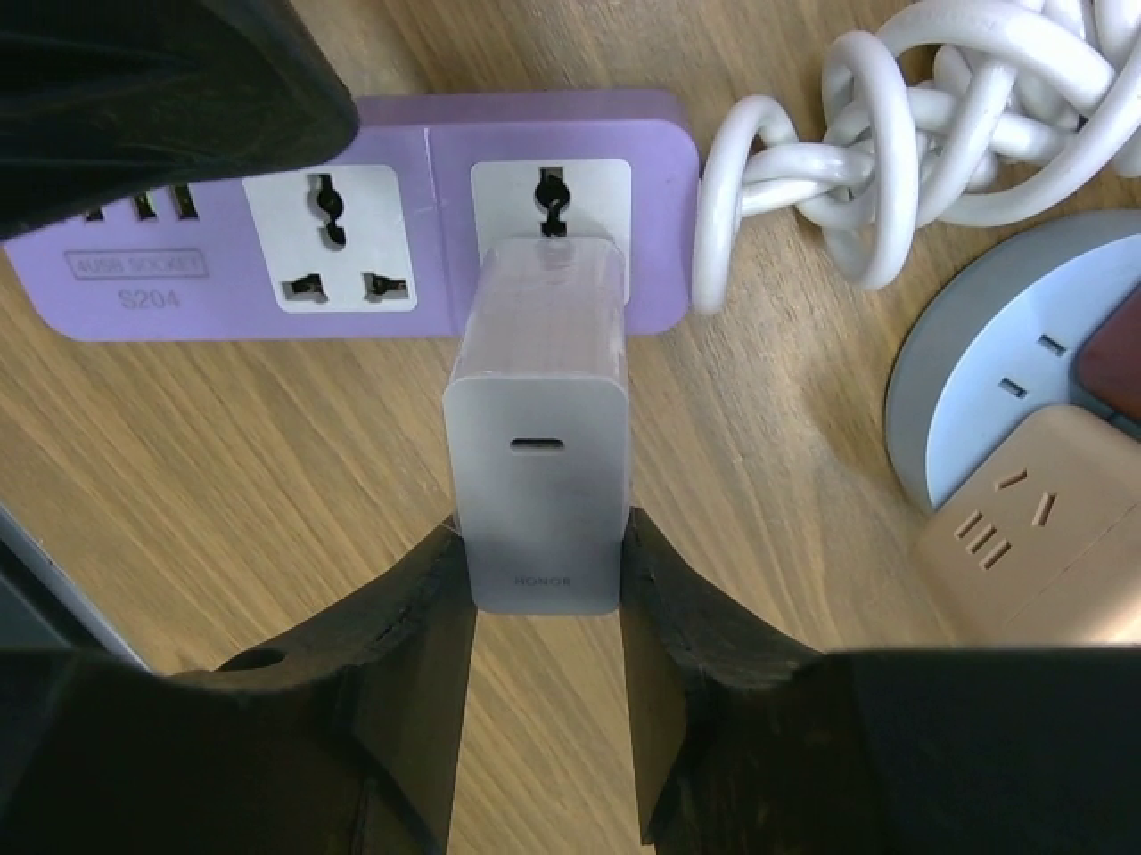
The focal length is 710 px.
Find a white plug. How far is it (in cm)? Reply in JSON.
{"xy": [537, 401], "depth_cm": 10.5}
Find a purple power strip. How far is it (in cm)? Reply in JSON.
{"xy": [168, 276], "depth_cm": 16.3}
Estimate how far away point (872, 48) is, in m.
0.131
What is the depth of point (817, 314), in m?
0.192
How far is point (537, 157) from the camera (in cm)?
14.5
